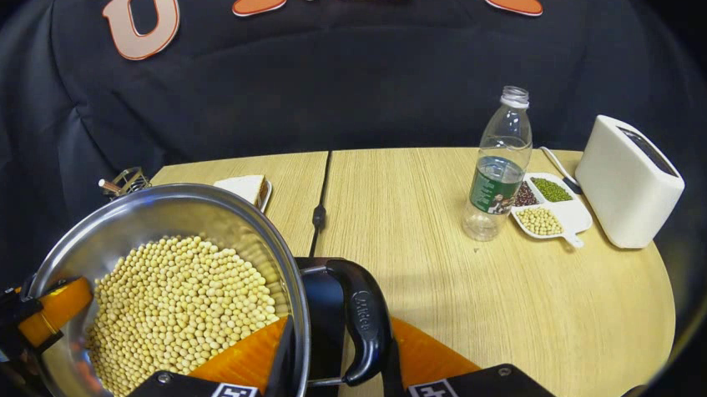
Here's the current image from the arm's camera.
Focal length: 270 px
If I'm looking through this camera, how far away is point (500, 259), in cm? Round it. Roughly 32 centimeters.
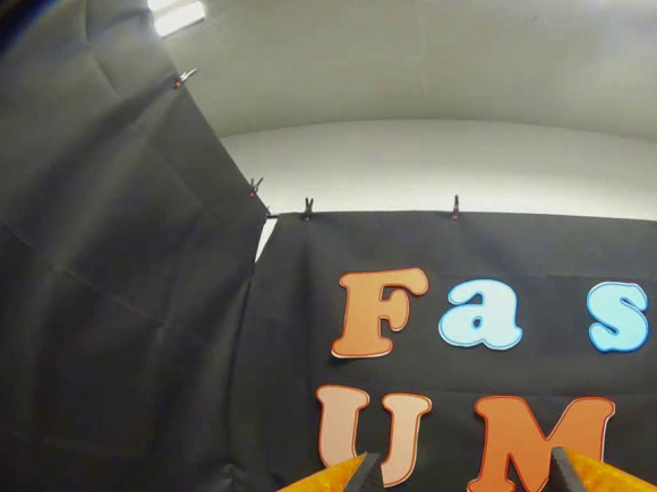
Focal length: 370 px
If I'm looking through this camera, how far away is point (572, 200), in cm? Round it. Roughly 153 centimeters.
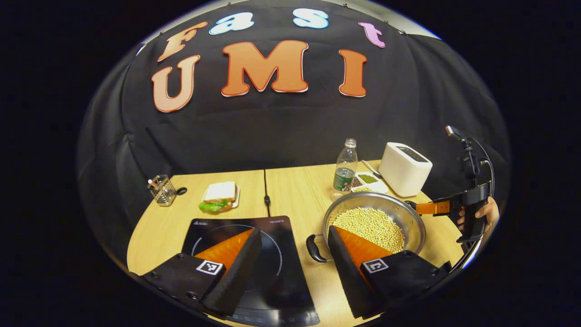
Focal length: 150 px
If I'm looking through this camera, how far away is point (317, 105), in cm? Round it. Roughly 51 centimeters.
